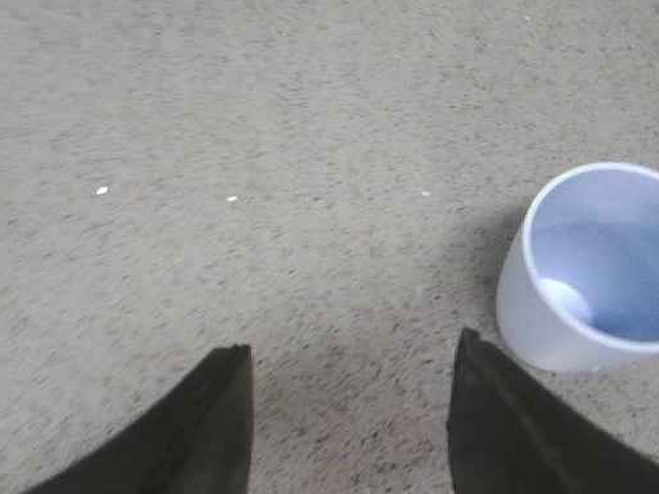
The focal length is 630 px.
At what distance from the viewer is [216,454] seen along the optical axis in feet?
0.310

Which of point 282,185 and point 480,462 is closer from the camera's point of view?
point 480,462

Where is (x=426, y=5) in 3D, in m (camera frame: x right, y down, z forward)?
(0.065, -0.161, 0.420)

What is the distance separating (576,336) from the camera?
23.4 centimetres

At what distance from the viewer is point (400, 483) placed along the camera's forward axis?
30.9 cm

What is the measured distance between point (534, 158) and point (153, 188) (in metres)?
0.225

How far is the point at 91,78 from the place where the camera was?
0.402 metres

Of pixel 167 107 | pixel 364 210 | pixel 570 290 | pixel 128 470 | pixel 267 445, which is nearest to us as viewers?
pixel 128 470

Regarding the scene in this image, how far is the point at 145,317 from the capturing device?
343mm

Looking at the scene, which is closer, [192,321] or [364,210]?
[192,321]

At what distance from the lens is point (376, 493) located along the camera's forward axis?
0.308 m

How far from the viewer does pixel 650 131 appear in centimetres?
38.0

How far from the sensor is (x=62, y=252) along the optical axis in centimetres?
35.8

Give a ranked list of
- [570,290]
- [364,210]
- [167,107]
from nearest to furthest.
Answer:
1. [570,290]
2. [364,210]
3. [167,107]

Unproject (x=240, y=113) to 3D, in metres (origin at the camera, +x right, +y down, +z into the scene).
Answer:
(-0.055, -0.082, 0.391)

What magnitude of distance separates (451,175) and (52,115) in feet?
0.798

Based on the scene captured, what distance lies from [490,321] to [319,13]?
230 mm

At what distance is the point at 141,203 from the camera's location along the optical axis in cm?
36.9

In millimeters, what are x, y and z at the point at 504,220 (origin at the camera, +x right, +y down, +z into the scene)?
(100, -15, 360)

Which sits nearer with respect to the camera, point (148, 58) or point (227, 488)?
point (227, 488)

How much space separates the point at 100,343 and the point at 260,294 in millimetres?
86

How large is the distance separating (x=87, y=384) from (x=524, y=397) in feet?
0.937

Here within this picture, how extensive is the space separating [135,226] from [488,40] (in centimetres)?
25.0
